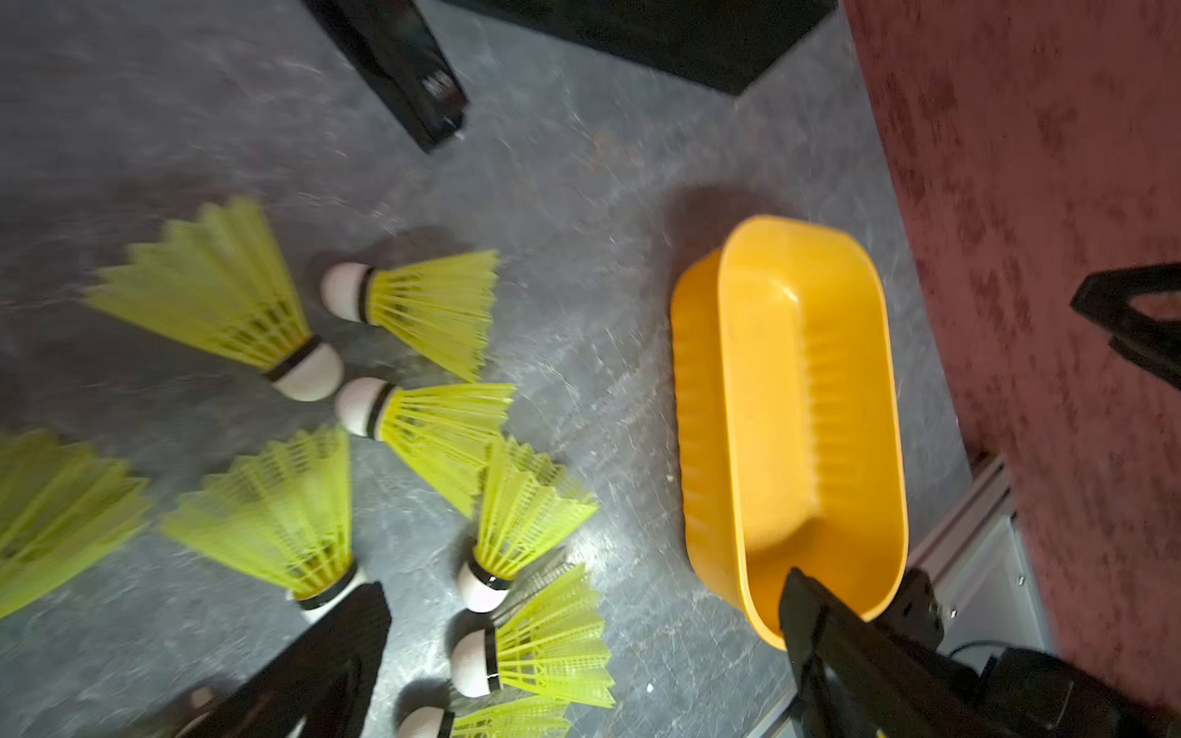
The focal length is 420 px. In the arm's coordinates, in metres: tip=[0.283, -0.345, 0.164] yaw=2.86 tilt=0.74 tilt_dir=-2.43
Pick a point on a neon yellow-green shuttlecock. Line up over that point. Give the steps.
Neon yellow-green shuttlecock: pixel (428, 301)
Going straight down, the gripper lands at: (464, 498)
Error right in the picture ≈ -0.026 m
Error up in the picture ≈ 0.091 m
Picture right, in the arm's axes = (cos(yaw), sin(yaw)) = (cos(2.86), sin(2.86)) = (-0.961, 0.278)
Picture up, in the arm's axes = (-sin(yaw), cos(yaw)) = (-0.278, -0.961)
Move = error right × picture right + error up × picture up = -0.026 × (-0.961, 0.278) + 0.091 × (-0.278, -0.961) = (0.000, -0.095) m
Goal = tip + move = (0.283, -0.345) + (0.000, -0.095) = (0.283, -0.440) m
Length of the move = √(0.000² + (-0.095)²) = 0.095 m
Lined up already (within 0.02 m)? 0.095 ≥ 0.02, so no
